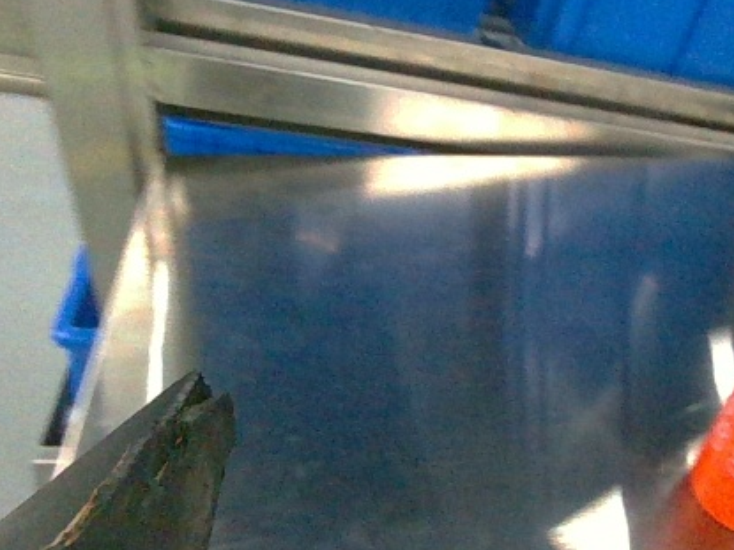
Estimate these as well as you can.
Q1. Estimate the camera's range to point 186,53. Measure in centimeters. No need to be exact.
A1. around 50 cm

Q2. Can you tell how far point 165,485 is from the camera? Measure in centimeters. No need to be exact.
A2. around 9 cm

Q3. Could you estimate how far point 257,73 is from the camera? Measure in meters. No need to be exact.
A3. around 0.51 m

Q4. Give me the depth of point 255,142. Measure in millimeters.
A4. around 558 mm

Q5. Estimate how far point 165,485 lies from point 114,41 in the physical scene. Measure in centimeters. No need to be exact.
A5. around 44 cm

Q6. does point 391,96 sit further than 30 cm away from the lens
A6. yes

